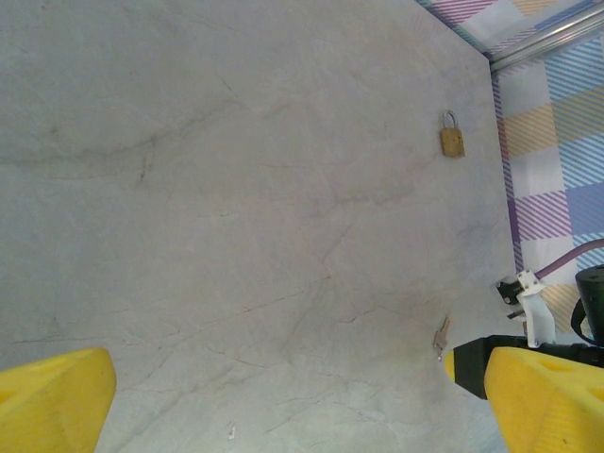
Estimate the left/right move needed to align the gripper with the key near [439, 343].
About 18 centimeters to the right.

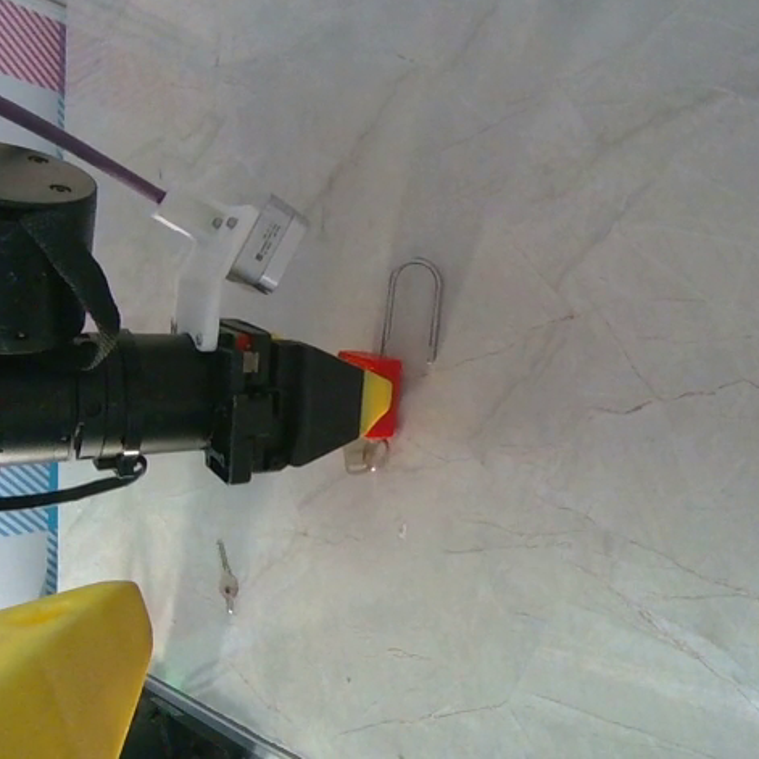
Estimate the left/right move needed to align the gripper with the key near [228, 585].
About 17 centimeters to the left.

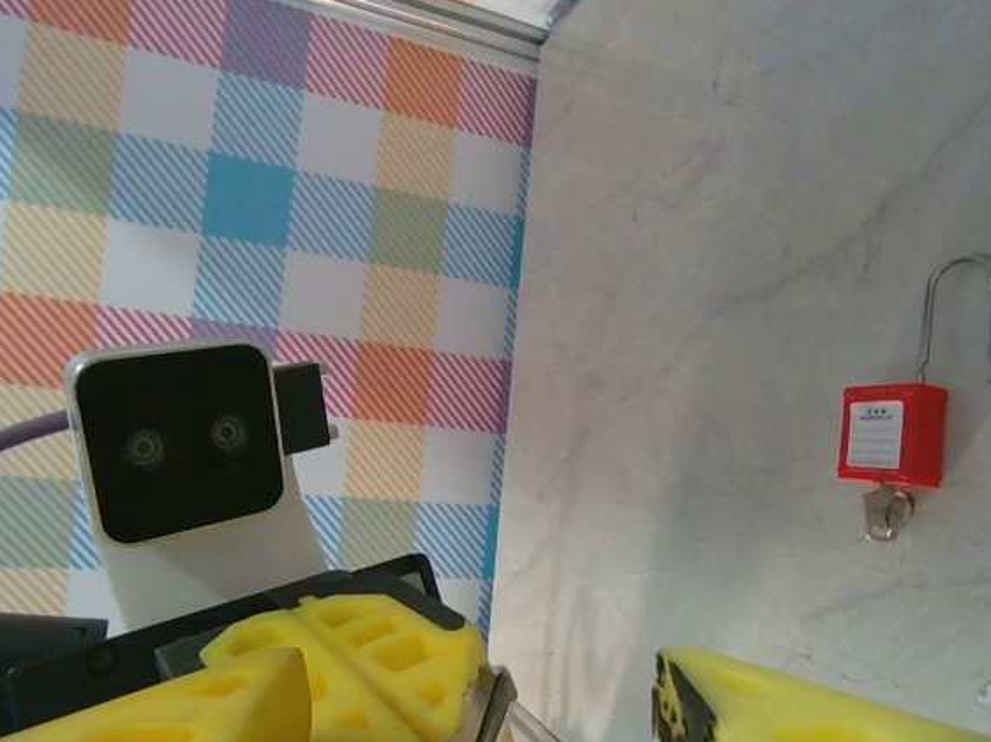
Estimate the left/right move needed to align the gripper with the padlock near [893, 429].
About 19 centimeters to the right.

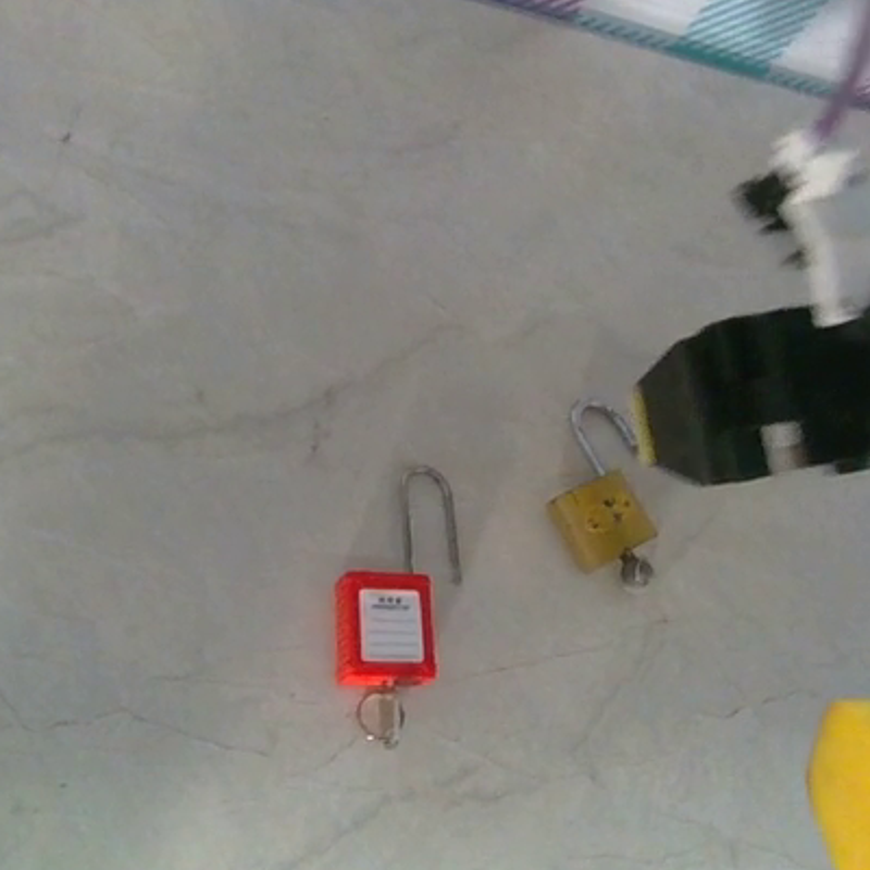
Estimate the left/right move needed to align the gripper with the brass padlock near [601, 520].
About 11 centimeters to the right.

